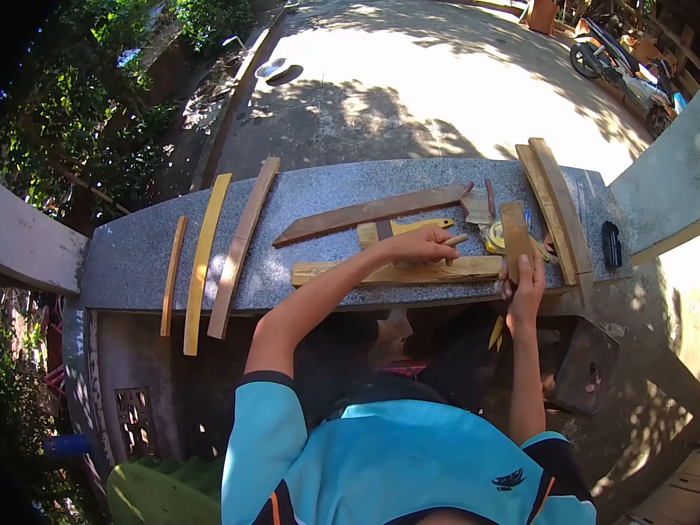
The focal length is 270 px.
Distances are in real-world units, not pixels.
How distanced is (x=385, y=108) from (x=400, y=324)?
1.66 m

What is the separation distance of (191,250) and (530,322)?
2.277 ft

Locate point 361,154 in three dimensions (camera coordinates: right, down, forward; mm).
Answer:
(63, -703, 1657)

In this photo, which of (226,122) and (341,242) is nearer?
(341,242)

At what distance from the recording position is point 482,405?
1.584ft

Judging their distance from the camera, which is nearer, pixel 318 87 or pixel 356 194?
pixel 356 194

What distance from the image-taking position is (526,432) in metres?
0.28

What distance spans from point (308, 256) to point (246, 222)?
0.16 meters

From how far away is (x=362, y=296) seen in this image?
0.47 meters

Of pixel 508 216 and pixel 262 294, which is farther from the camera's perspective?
pixel 262 294

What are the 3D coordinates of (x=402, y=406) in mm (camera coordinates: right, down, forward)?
(79, 227, 375)

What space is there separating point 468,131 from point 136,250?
204.4 centimetres

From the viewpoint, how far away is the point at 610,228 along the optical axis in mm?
420

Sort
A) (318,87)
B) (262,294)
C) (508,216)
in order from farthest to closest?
1. (318,87)
2. (262,294)
3. (508,216)

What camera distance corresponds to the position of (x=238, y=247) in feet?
1.68

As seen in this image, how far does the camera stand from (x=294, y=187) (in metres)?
0.56

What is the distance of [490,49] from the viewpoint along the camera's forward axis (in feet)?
6.79

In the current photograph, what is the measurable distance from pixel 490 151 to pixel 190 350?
1.98m

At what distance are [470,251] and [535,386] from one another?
0.27m

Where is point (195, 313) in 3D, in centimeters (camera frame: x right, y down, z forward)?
(-34.2, 10.7, 51.2)

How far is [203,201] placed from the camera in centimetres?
60.2

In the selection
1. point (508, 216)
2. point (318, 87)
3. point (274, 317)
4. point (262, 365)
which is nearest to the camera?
point (262, 365)

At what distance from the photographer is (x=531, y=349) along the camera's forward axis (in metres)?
0.31
